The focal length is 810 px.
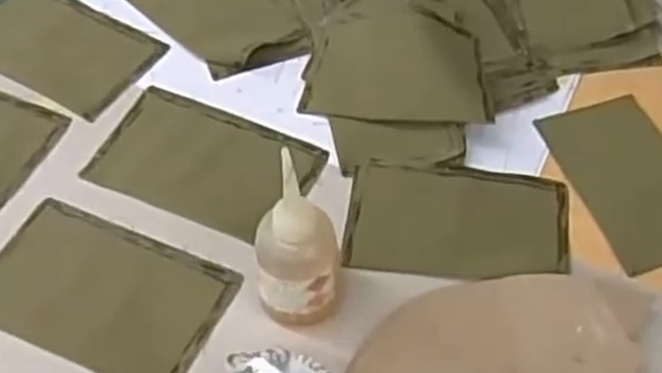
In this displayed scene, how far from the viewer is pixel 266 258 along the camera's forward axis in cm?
59.7

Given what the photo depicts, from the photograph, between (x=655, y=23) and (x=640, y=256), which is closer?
(x=640, y=256)

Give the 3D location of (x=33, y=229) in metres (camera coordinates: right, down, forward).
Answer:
(-0.246, 0.035, 0.701)

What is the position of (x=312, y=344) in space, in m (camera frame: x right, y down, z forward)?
(-0.013, 0.121, 0.638)

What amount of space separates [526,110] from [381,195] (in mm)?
173

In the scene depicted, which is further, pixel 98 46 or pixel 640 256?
pixel 98 46

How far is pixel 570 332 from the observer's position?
0.62 metres

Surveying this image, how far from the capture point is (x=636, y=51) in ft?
2.61

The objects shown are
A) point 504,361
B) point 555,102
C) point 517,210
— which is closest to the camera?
point 504,361

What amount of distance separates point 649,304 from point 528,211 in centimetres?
12.6

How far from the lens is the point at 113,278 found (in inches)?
26.73

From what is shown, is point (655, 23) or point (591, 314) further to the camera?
point (655, 23)

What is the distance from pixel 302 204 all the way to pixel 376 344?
142mm

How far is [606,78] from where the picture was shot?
30.98 inches

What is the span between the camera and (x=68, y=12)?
33.72 inches

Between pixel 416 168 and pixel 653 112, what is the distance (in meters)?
0.24

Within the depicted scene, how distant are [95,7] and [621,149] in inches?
21.84

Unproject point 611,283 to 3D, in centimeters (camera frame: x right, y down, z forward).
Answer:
(22.7, 7.8, 64.4)

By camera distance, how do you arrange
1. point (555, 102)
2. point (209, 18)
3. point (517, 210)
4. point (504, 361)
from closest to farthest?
point (504, 361) < point (517, 210) < point (555, 102) < point (209, 18)

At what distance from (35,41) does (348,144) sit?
34.2 centimetres

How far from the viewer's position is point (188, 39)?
2.799ft

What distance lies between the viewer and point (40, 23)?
2.784ft

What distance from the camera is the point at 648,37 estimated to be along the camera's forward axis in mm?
794
